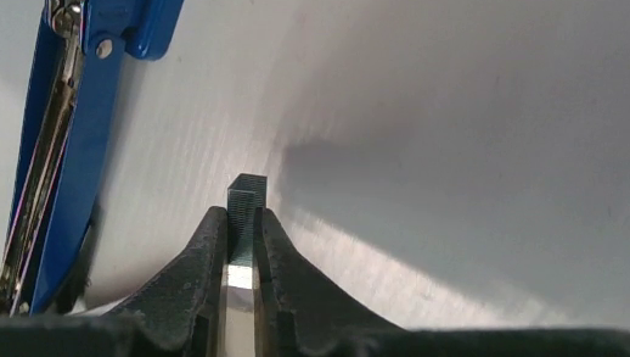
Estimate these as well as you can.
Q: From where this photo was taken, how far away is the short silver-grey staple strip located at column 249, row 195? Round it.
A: 14 cm from the camera.
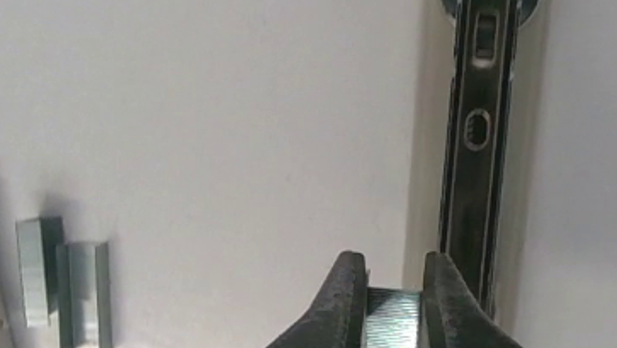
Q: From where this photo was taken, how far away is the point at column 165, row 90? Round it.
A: 23 cm from the camera.
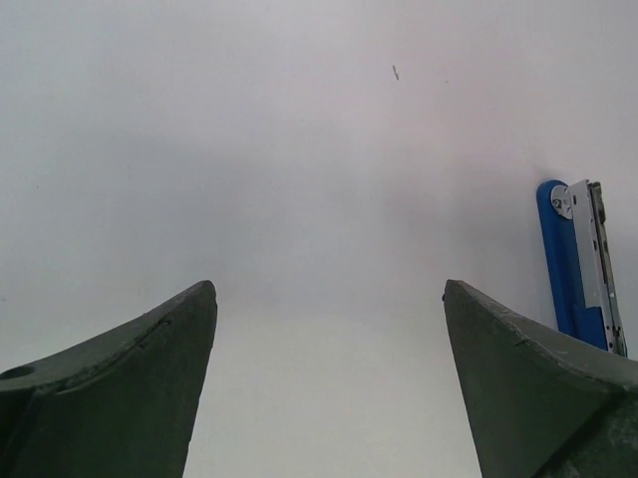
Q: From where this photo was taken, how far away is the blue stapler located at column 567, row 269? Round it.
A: 31 cm from the camera.
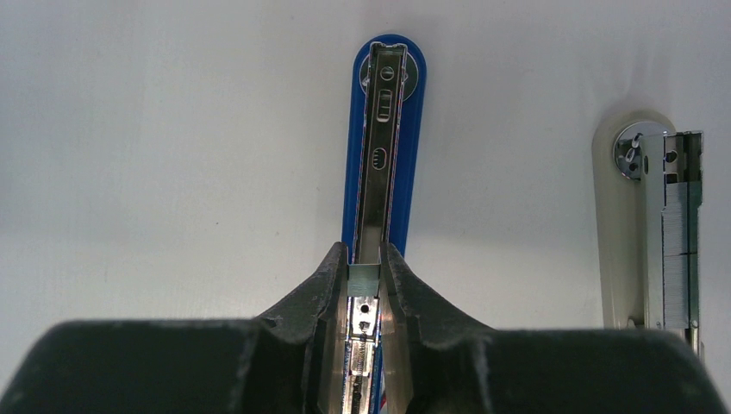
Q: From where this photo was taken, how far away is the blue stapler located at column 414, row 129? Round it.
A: 19 cm from the camera.
